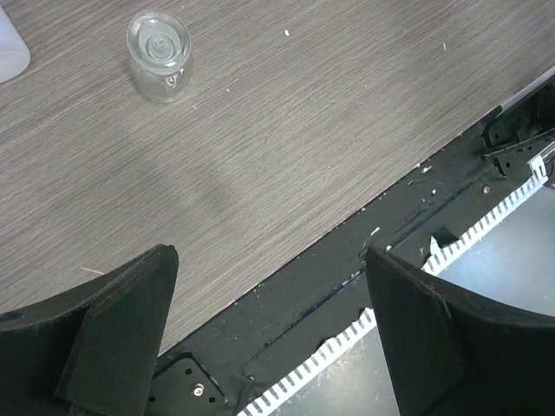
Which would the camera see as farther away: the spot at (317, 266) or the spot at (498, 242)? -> Out of the spot at (317, 266) and the spot at (498, 242), the one further from the camera is the spot at (498, 242).
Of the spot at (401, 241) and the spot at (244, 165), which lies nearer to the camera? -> Of the spot at (401, 241) and the spot at (244, 165), the one in front from the camera's view is the spot at (244, 165).
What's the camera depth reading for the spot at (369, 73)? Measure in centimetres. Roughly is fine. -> As far as I can tell, the spot at (369, 73) is 35 cm from the camera.
